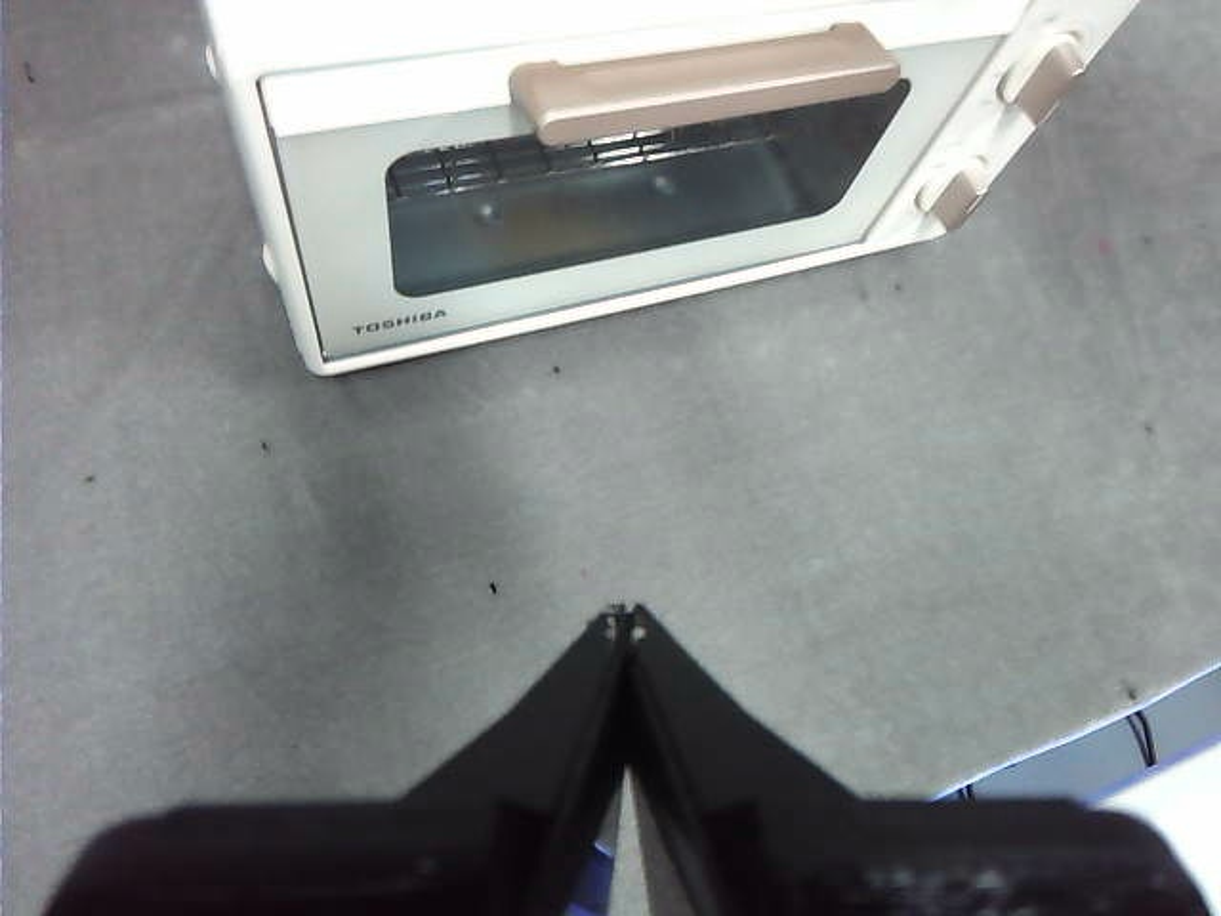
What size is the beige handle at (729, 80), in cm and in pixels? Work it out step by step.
Physical size ≈ 12.8 cm
Opposite edges: (520, 107), (893, 60)
Size in the image = √((893 - 520)² + (107 - 60)²) = 376 px
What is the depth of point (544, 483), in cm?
41.7
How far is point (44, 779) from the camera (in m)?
0.332
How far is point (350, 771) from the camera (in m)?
0.353
